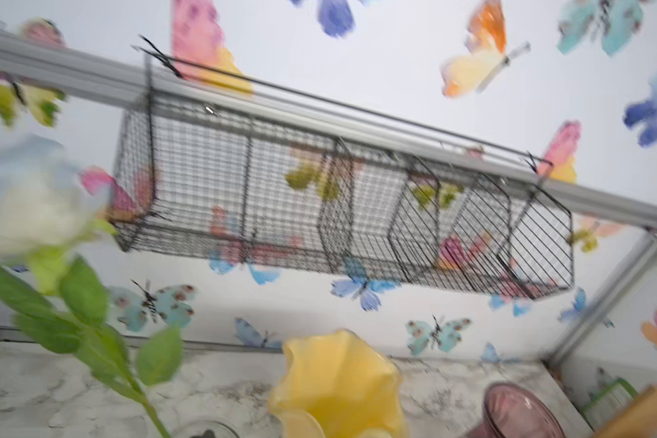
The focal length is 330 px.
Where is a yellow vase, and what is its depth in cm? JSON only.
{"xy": [347, 398], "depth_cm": 37.9}
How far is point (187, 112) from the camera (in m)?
0.378
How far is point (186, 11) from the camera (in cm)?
34.6
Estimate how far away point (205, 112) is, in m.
0.382
